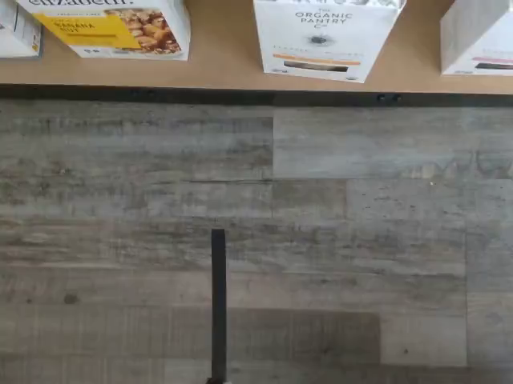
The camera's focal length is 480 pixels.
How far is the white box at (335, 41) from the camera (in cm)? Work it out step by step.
Actual size ≈ 11.9 cm
Opposite edges: (260, 41), (385, 41)
Size in the image = 385 - 260 = 125 px
Distance = focal length · actual size / size in the image = 480 · 11.9 / 125 = 45.7 cm
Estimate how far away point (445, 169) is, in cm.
62.9
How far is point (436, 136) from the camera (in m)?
0.63
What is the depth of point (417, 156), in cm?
63.2
